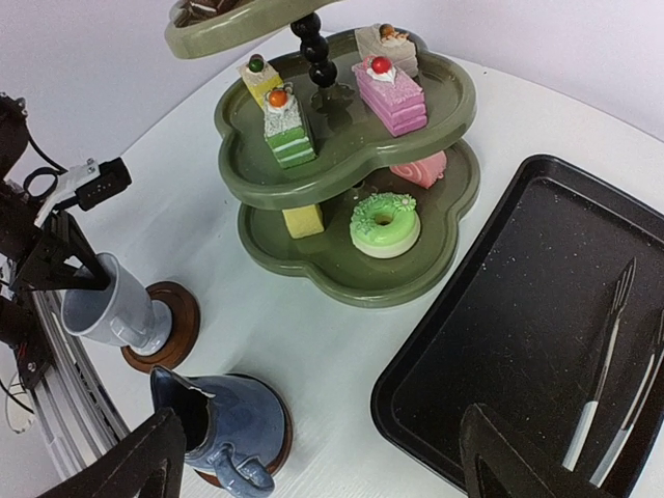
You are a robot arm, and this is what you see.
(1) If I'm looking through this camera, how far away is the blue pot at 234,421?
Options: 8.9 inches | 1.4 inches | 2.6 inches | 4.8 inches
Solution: 8.9 inches
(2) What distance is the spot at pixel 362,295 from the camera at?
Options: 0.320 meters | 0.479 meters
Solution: 0.320 meters
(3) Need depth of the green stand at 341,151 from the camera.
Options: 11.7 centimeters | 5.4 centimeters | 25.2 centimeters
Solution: 25.2 centimeters
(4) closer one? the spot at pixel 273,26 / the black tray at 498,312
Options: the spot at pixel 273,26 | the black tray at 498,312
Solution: the spot at pixel 273,26
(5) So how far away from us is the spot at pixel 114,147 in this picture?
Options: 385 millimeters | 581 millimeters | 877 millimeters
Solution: 581 millimeters
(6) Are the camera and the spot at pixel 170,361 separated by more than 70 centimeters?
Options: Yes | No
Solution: No
